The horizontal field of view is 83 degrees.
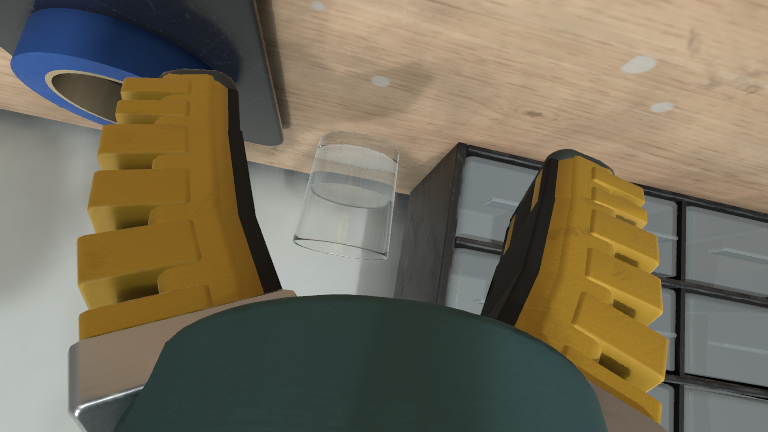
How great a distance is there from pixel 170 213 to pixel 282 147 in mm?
356

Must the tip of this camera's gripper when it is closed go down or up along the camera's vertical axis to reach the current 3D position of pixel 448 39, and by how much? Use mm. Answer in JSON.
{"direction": "up", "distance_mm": 77}

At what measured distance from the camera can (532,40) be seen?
0.685ft

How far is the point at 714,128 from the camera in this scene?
258mm

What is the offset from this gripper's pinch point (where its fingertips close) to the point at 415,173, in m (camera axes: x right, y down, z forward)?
(0.030, -0.030, 0.307)

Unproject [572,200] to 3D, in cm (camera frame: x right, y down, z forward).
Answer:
(4.3, -0.4, 9.9)

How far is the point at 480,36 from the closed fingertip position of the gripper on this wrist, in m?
0.130

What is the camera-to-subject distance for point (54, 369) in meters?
0.422

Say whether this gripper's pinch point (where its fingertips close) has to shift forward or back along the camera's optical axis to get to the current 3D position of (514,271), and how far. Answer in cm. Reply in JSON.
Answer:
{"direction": "back", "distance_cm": 2.7}

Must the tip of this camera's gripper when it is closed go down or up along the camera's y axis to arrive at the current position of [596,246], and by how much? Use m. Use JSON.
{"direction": "down", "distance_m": 0.017}

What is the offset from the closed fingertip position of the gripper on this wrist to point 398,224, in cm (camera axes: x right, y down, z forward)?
(1.6, 2.1, 39.3)

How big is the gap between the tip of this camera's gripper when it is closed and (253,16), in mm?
128

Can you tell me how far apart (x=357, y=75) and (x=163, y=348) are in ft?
0.775

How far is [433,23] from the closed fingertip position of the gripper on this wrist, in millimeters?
124

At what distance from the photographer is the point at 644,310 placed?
8.0 cm

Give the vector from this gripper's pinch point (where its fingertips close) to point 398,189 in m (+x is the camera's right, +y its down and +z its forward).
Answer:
(0.015, -0.019, 0.370)

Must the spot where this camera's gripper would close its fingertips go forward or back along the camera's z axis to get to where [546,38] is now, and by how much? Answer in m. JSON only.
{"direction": "forward", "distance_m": 0.088}

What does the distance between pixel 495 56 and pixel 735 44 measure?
102 millimetres

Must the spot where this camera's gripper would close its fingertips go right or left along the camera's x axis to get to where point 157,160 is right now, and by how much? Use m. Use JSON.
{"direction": "left", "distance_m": 0.042}

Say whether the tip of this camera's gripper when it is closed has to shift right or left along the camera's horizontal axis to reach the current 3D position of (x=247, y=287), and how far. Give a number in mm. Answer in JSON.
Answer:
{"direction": "left", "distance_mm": 21}
